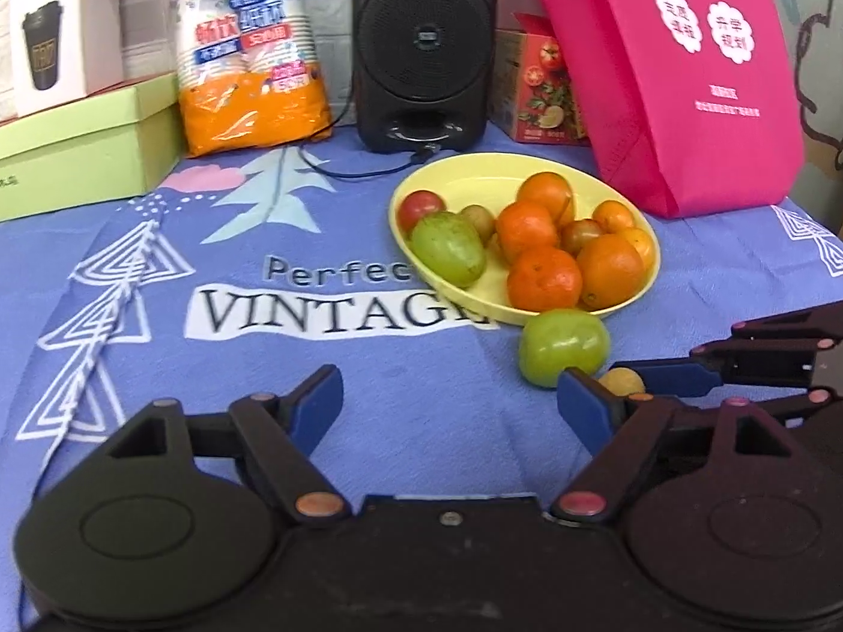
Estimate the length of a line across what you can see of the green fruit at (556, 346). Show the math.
Physical span ≈ 4.3 cm
Endpoints: (518, 361), (606, 328)
Span in pixels = √((606 − 518)² + (361 − 328)²) = 94 px
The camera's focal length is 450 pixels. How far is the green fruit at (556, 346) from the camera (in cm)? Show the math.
Depth = focal length × physical span ÷ span in pixels = 450 × 4.3 ÷ 94 = 20.6 cm
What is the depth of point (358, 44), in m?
0.343
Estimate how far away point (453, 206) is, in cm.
32.5
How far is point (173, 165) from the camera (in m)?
0.359
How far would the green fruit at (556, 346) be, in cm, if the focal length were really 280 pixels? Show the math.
Depth = focal length × physical span ÷ span in pixels = 280 × 4.3 ÷ 94 = 12.8 cm
